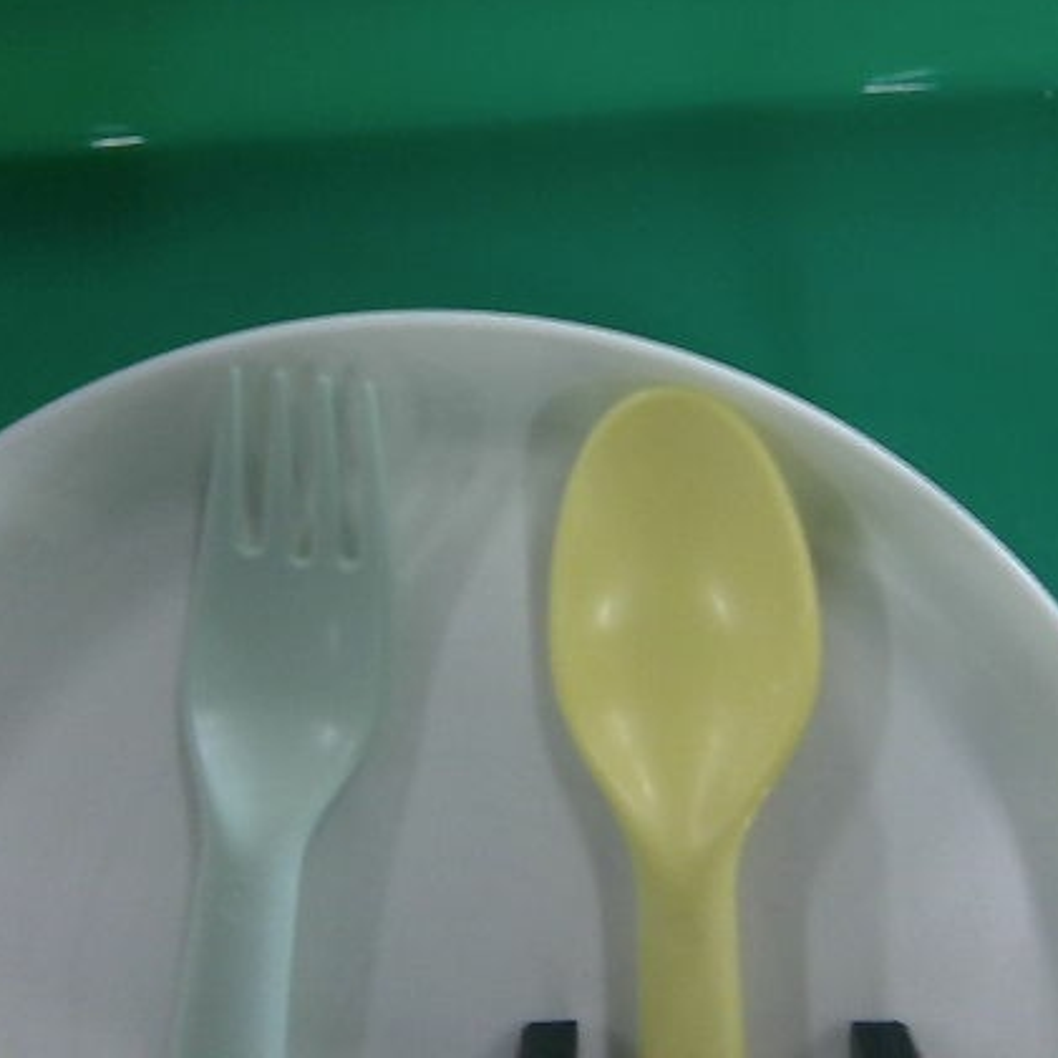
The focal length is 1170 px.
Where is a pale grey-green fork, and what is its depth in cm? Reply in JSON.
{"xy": [283, 658], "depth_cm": 14.7}
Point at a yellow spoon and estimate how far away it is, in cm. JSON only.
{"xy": [681, 631], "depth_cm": 14.3}
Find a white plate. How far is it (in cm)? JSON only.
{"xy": [958, 855], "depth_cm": 15.0}
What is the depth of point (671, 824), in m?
0.142
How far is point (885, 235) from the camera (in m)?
0.156
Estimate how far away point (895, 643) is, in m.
0.148
